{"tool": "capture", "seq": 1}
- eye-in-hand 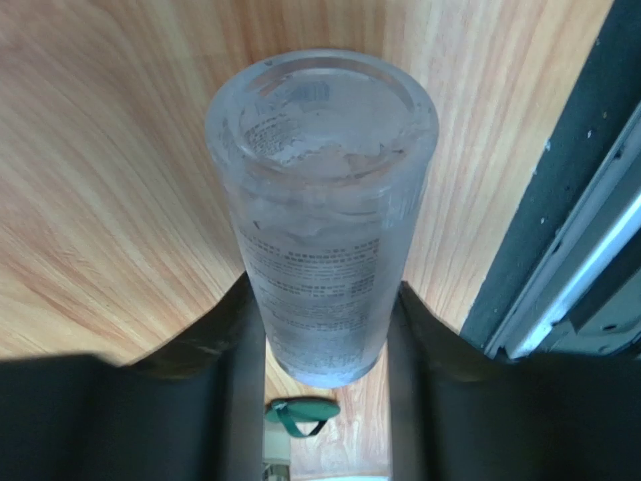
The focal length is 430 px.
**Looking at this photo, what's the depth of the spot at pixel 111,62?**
approx. 8.8 centimeters

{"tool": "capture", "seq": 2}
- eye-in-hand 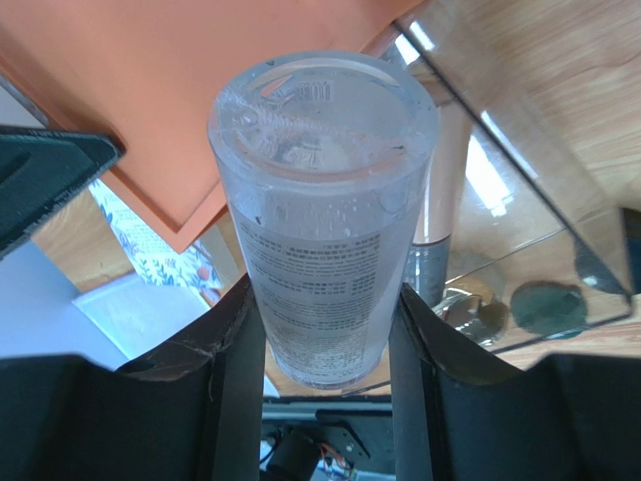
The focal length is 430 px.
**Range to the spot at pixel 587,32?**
approx. 21.4 centimeters

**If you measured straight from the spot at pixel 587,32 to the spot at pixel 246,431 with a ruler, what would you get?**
approx. 24.3 centimeters

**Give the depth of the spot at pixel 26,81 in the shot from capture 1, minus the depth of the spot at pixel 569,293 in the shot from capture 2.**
-21.2 centimeters

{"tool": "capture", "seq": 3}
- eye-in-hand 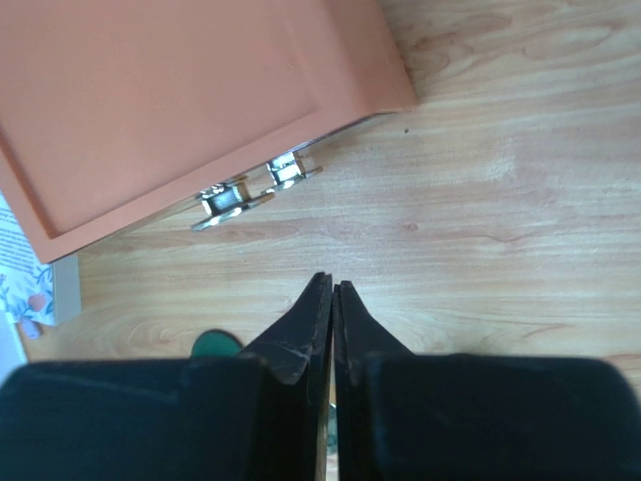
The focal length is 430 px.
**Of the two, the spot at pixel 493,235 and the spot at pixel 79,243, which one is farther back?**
the spot at pixel 493,235

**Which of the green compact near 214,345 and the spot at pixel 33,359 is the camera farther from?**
the spot at pixel 33,359

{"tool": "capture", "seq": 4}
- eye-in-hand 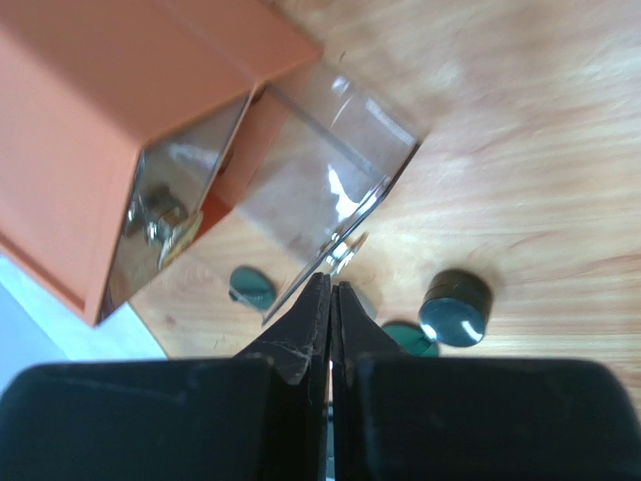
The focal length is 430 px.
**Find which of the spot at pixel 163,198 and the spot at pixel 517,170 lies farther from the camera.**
the spot at pixel 517,170

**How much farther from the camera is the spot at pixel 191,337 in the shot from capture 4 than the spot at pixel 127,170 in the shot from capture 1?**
42.5 centimeters

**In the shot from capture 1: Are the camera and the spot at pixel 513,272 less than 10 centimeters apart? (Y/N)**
N

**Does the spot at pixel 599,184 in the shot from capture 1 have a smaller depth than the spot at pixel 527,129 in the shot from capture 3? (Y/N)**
Y

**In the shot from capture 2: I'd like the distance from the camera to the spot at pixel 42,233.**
approx. 64.8 centimeters

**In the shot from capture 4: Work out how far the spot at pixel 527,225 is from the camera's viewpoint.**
approx. 25.8 centimeters

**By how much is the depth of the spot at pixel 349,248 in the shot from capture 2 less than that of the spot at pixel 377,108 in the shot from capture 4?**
18.9 centimeters

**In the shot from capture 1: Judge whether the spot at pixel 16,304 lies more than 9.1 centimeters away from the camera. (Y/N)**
Y

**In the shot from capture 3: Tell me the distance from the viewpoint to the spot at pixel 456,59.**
approx. 25.0 centimeters

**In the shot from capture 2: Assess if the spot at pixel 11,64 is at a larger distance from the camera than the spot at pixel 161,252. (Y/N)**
N

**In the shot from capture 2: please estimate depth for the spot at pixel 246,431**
approx. 10.8 centimeters

